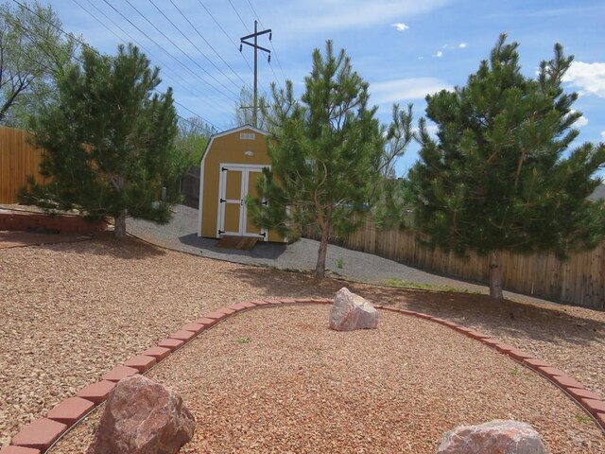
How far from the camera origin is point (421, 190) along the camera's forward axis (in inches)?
315

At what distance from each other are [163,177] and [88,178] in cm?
134

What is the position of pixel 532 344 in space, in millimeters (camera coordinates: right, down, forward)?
(2552, 1305, 5340)

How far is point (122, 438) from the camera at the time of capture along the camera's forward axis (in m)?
2.20

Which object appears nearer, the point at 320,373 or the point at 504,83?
the point at 320,373

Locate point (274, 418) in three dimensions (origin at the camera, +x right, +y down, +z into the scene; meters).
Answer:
(-0.16, 1.07, 2.69)

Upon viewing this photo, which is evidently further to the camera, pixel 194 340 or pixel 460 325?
pixel 460 325

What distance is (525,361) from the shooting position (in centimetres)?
437

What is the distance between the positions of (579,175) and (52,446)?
7.05m

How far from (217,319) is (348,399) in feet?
7.54

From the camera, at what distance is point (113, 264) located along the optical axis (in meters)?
7.24

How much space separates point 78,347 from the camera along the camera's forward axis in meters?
3.82

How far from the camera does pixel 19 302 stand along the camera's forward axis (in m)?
4.74

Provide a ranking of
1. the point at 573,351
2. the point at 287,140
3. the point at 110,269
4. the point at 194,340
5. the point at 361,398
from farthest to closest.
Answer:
the point at 287,140 → the point at 110,269 → the point at 573,351 → the point at 194,340 → the point at 361,398

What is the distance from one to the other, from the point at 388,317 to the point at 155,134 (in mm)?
5939

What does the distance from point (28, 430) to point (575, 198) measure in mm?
7089

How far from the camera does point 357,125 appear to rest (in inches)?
334

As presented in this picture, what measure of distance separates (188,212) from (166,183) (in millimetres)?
6619

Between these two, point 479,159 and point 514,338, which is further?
point 479,159

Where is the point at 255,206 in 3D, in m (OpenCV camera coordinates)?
(-0.87, -0.38, 8.94)

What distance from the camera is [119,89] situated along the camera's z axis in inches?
344

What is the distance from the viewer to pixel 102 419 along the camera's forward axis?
7.50ft

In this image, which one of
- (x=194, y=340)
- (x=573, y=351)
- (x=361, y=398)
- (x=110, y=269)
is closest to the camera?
(x=361, y=398)
